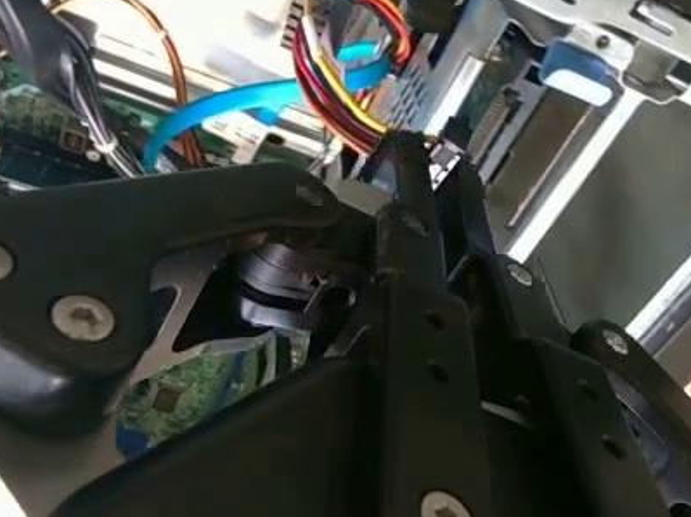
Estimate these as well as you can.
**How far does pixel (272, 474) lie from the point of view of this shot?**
about 6.9 centimetres

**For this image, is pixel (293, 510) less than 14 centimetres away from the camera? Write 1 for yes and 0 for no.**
1

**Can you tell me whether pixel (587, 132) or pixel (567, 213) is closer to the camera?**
pixel (587, 132)

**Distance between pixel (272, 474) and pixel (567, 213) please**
about 24.6 centimetres

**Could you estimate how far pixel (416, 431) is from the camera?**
about 7.2 centimetres

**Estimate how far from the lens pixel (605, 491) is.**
about 7.5 centimetres

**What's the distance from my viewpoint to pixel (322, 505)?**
about 6.8 centimetres

